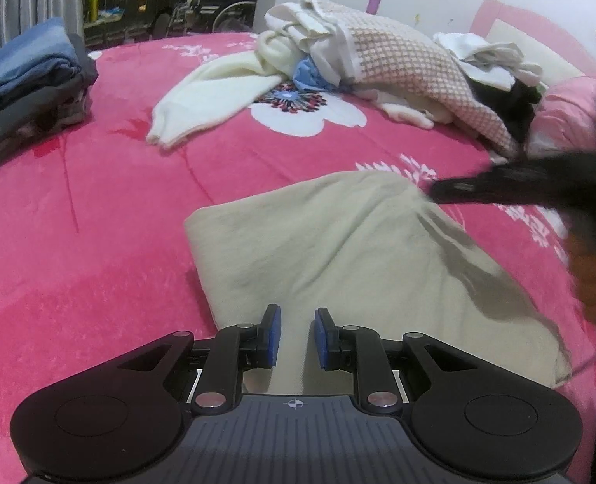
depth reading for pixel [133, 315]:
6.4 inches
depth reading for pixel [103, 65]:
17.1 inches
depth reading for pixel [356, 118]:
15.7 inches
depth reading for pixel [240, 59]:
16.7 inches
